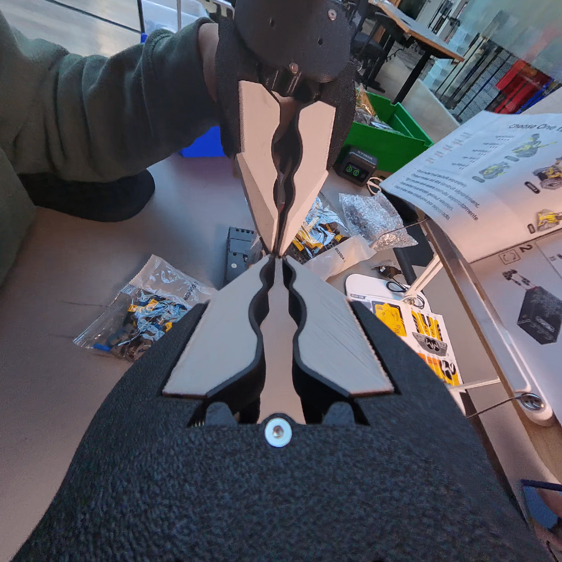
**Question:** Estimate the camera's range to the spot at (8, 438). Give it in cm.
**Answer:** 19.3 centimeters

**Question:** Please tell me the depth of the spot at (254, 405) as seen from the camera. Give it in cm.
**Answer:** 26.0 centimeters

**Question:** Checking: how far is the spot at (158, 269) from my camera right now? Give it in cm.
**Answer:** 29.6 centimeters

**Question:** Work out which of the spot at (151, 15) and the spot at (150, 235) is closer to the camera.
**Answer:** the spot at (150, 235)

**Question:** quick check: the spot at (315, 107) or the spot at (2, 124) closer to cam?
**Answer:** the spot at (315, 107)

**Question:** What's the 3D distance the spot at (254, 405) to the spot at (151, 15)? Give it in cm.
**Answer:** 284.3 centimeters

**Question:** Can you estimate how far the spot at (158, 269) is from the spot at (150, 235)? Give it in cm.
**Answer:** 6.8 centimeters

